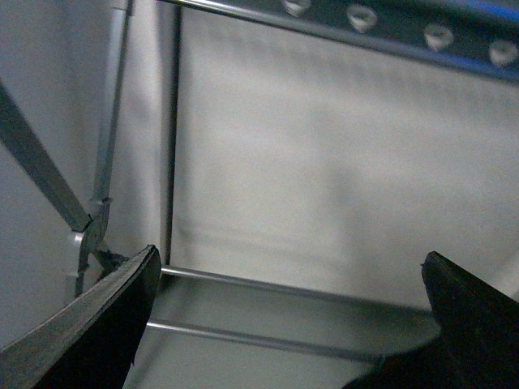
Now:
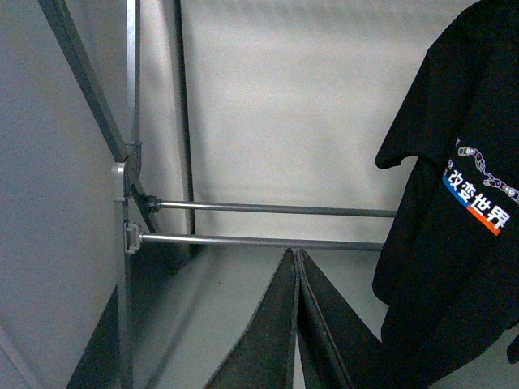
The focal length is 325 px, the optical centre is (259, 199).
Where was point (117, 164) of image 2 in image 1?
[75, 234]
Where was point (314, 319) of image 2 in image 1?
on the gripper
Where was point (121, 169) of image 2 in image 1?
[78, 239]
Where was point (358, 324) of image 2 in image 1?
on the gripper
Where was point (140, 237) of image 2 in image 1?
hidden
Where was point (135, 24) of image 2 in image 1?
[114, 70]
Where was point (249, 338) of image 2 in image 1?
on the gripper
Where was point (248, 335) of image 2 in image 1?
on the gripper
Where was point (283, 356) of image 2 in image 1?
on the gripper
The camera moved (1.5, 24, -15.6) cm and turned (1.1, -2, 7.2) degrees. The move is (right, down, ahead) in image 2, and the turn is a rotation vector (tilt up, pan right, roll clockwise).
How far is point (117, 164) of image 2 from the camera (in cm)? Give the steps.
Match in image 1: (75, 234)
Lens distortion: small
Corrected for the turn = (75, 234) rotated by (-1.1, 2, -7.2) degrees = (95, 261)
Parallax in y = 261 - 164 = 97 px
Pixels from centre = 261 - 199 = 62 px
Depth = (focal length × move down - pixels from centre × move ahead) / parallax = (325 × 24 - 62 × (-15.6)) / 97 = (7800 - (-967.2)) / 97 = 8767.2 / 97 = 90.4 cm
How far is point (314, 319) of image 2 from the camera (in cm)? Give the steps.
Match in image 1: it moves with the camera, so can't triangulate
Depth by eye ≈ 7.5 cm
